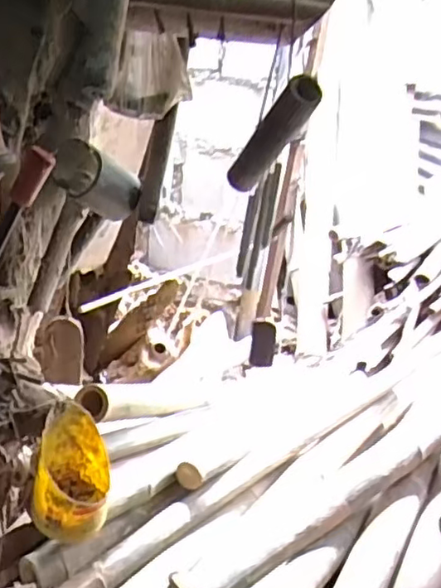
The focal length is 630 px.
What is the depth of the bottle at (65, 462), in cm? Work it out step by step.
Edge pixels: (82, 406), (59, 541)
Physical size ≈ 16.7 cm
Size in pixels = √((82 - 59)² + (541 - 406)²) = 137 px
Depth = focal length × physical size / size in pixels = 630 × 16.7 / 137 = 76.8 cm
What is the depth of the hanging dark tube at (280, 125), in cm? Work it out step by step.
Edge pixels: (316, 78), (236, 190)
Physical size ≈ 15.5 cm
Size in pixels = √((316 - 236)² + (190 - 78)²) = 138 px
Depth = focal length × physical size / size in pixels = 630 × 15.5 / 138 = 70.8 cm
